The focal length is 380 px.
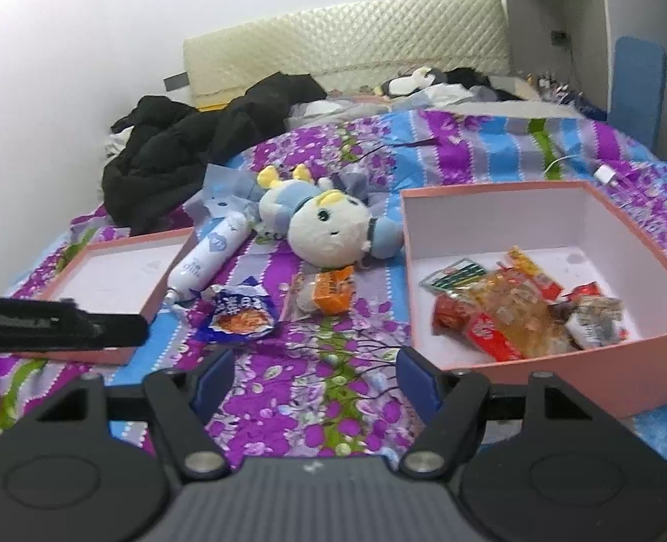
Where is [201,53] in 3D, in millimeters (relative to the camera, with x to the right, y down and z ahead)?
(-743, -1243, 1789)

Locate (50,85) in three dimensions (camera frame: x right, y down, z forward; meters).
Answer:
(-1.339, -0.887, 1.242)

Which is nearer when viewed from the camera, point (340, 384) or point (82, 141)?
point (340, 384)

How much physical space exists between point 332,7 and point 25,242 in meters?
1.89

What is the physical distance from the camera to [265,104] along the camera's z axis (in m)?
0.96

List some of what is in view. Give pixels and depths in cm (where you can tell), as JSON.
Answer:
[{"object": "blue packet", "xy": [241, 315], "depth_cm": 50.4}, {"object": "white spray bottle", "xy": [208, 260], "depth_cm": 60.1}, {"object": "plush toy", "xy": [330, 230], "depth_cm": 54.2}, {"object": "orange-and-clear packet", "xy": [325, 289]}, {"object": "pink box lid", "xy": [123, 271], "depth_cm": 69.0}]

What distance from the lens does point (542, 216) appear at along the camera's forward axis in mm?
518

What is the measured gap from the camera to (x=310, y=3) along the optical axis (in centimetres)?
168.1

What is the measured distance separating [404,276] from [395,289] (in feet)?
0.10

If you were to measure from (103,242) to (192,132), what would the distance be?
0.39m

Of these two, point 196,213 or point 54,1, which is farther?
point 54,1

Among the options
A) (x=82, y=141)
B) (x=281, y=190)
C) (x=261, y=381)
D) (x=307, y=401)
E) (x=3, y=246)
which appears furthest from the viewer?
(x=82, y=141)

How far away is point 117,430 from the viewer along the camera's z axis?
355 mm

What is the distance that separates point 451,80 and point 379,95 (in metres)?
0.35

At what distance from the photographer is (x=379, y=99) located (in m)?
1.48

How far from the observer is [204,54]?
5.877 ft

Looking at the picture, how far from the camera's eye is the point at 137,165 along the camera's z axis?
889mm

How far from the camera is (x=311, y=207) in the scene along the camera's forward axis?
56.4 centimetres
